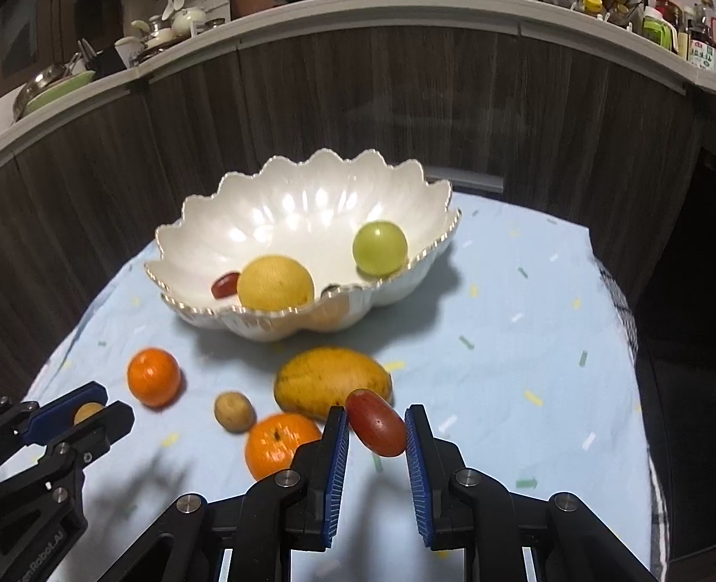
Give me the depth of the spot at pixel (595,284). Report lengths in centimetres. Estimated at 26 centimetres.
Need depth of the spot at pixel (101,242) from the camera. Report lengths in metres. 0.71 metres, roughly.
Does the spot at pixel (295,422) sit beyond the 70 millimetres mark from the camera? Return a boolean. True
